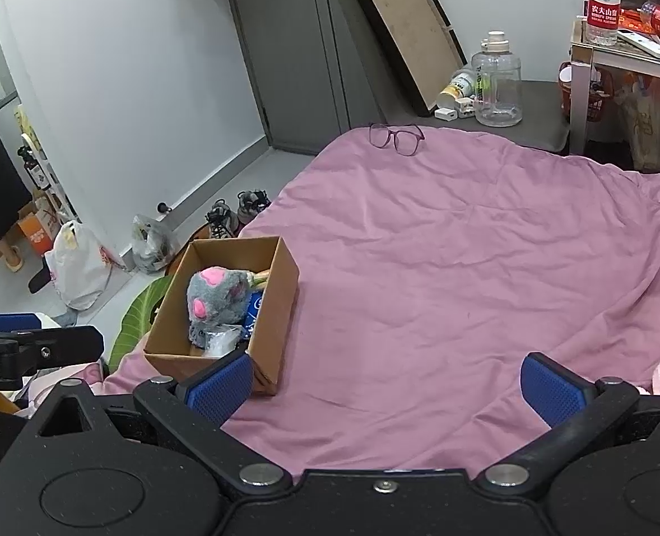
Depth reading at the spot at column 52, row 93?
=> 1088 millimetres
What distance separates the spot at column 61, row 122 from the spot at column 408, row 159?
=> 1187 millimetres
depth from camera for the spot at column 255, row 444
=> 460 millimetres
I'm trying to figure out how much farther back the spot at column 159, row 33 is than the spot at column 175, row 410. Any idea?
=> 1245 millimetres
Looking at this photo, would you say the spot at column 149, row 303 is nearer to the camera than the spot at column 408, row 159? Answer yes or no.
=> No
dist the spot at column 175, row 410 to the spot at column 255, row 444?
=> 426 millimetres
In three-dimensional space, how far apart are the spot at column 159, row 33 and the spot at column 149, row 303?
=> 1001 millimetres
